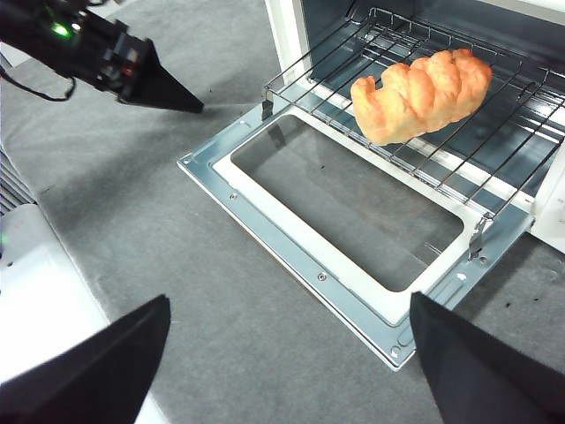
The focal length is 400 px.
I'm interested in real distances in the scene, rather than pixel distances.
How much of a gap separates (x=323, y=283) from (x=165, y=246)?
181 millimetres

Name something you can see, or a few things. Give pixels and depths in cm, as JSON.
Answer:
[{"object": "worktop", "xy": [264, 354], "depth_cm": 32.6}]

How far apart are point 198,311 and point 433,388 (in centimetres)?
28.2

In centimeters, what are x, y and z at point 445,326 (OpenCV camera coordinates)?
(3.8, 2.8, 9.8)

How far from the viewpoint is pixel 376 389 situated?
0.296 m

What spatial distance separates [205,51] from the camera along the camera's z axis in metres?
0.599

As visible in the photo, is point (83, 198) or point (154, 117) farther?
point (154, 117)

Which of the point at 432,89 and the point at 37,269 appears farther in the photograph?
the point at 37,269

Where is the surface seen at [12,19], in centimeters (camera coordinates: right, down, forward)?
(-23.0, -15.9, 32.9)

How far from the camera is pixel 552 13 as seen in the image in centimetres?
20.0

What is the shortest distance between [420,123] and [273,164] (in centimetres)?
18.4

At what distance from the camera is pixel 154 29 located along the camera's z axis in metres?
0.663

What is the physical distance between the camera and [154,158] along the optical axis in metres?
0.486

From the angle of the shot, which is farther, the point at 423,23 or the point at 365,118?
the point at 423,23

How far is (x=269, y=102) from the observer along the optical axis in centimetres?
42.1

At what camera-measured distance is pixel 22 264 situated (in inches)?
16.63

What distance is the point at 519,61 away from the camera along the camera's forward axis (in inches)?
13.83

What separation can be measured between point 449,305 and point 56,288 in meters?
0.364
